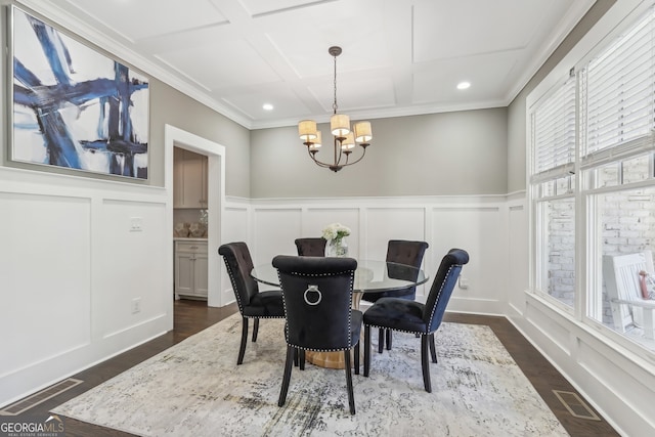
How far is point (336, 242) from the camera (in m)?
2.807
